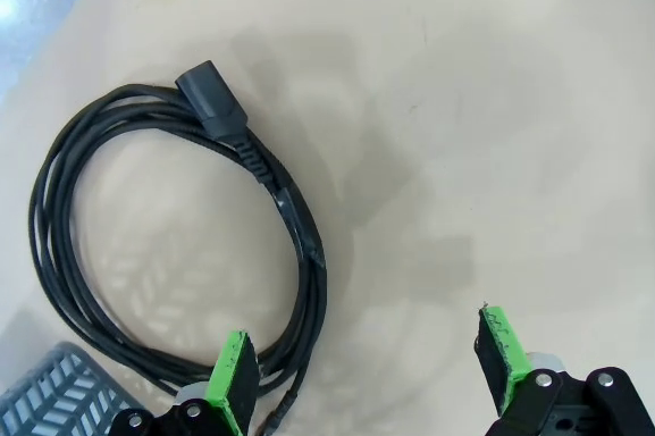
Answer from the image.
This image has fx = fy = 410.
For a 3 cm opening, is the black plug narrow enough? Yes.
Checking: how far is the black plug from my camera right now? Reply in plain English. The black plug sits about 15.2 cm away.
